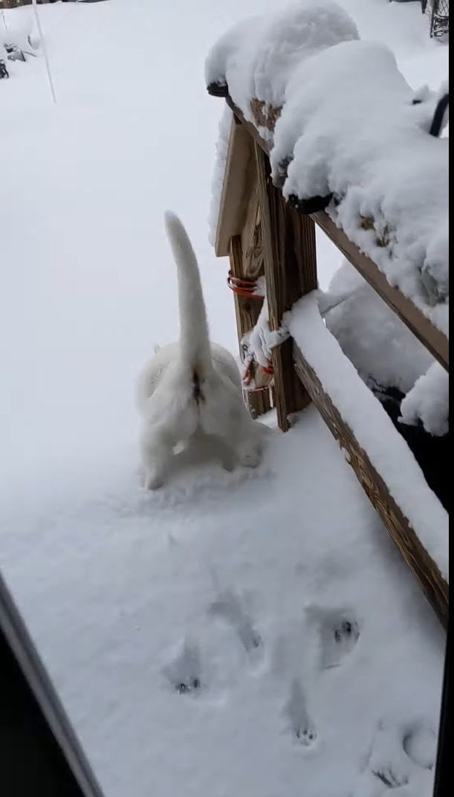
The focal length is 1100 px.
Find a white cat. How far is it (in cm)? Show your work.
Pixel: (192, 384)
Edges: (161, 485), (173, 214)
Span in the image = √((173 - 161)² + (485 - 214)²) = 271 px
Actual span ≈ 49.3 cm
Depth = focal length × actual span / span in the image = 1100 × 49.3 / 271 = 200.1 cm
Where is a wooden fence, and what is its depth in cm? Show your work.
Pixel: (288, 281)
Edges: (212, 86), (443, 624)
Span in the image = √((443 - 212)² + (624 - 86)²) = 585 px
Actual span ≈ 103.5 cm
Depth = focal length × actual span / span in the image = 1100 × 103.5 / 585 = 194.6 cm
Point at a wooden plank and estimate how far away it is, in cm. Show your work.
Pixel: (284, 278)
Edges: (257, 144), (288, 427)
Span in the image = √((288 - 257)² + (427 - 144)²) = 285 px
Actual span ≈ 50.3 cm
Depth = focal length × actual span / span in the image = 1100 × 50.3 / 285 = 194.1 cm
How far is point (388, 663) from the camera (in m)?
1.595
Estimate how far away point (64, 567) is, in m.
1.823
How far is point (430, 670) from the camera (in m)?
1.568
